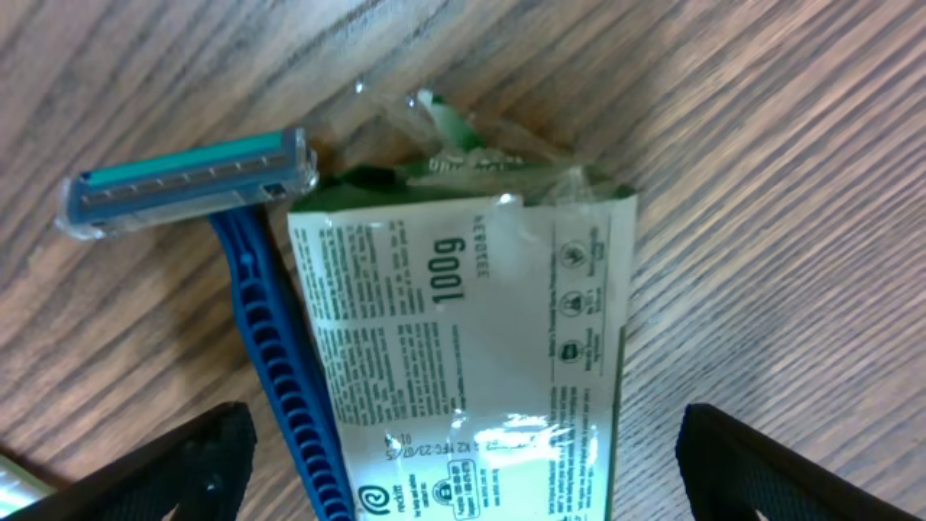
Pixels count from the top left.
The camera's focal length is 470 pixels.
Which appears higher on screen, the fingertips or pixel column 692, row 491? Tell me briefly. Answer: In the photo, the fingertips appear higher than pixel column 692, row 491.
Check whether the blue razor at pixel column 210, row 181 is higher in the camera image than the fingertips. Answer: Yes.
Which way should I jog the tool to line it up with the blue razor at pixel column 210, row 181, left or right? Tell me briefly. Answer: Should be left.
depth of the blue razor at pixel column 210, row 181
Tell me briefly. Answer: About 7.9 centimetres from the camera.
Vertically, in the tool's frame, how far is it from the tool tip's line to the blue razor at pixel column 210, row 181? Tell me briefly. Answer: 5.0 centimetres up.
